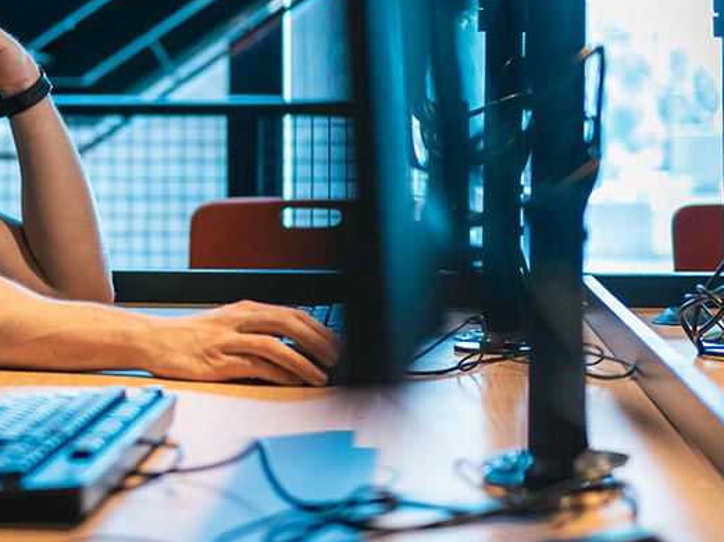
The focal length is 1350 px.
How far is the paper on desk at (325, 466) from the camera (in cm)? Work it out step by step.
Opposite edges: (261, 465), (377, 453)
Physical span ≈ 8.7 cm
Span in the image = sqrt((377 - 261)^2 + (465 - 453)^2) = 117 px
Depth = focal length * physical span / span in the image = 1350 * 8.7 / 117 = 100.4 cm
